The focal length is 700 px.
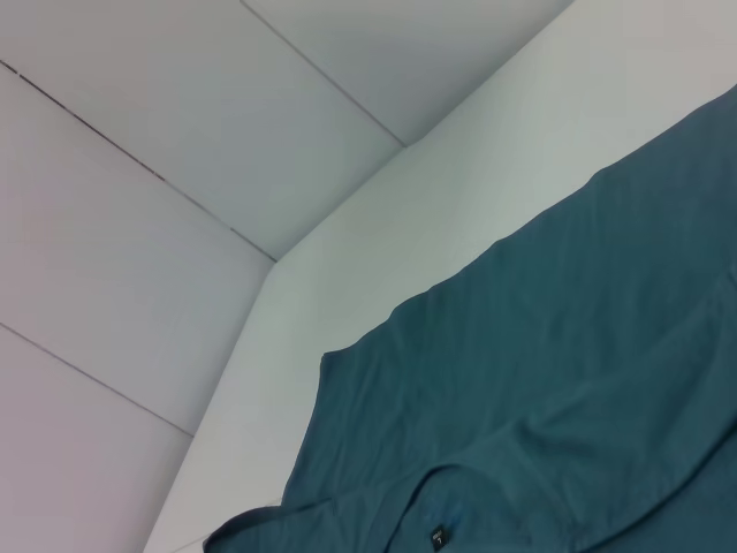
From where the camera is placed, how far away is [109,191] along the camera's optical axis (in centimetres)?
118.5

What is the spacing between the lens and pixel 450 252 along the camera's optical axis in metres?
0.708

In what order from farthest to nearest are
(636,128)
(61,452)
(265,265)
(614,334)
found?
(265,265) → (61,452) → (636,128) → (614,334)

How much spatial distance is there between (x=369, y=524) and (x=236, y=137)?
30.06 inches

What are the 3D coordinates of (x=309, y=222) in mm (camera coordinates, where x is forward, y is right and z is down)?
(1243, -117, -101)

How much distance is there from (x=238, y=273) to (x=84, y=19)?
48.1 centimetres

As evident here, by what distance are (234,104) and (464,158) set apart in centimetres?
42.0

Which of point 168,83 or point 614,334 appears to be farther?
point 168,83

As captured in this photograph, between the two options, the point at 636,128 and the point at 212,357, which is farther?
the point at 212,357

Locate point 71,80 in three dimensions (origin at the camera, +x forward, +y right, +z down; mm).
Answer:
(1114, -479, -316)

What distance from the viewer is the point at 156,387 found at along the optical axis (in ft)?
3.565

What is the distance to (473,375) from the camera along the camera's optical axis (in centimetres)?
53.5

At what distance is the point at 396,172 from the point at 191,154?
0.370 m

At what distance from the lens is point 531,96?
79.1 cm

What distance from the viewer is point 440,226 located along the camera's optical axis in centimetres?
77.5

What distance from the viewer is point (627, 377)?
0.402 metres

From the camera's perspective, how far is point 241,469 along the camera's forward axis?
81.6 centimetres

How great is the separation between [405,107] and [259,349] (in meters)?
0.422

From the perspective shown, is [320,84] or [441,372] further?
[320,84]

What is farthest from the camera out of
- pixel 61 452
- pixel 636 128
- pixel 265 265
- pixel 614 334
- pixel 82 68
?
pixel 265 265

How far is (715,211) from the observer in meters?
0.429

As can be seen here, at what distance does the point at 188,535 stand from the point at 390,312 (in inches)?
14.51

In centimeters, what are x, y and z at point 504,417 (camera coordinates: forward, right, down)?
(47.3, 8.8, 9.3)
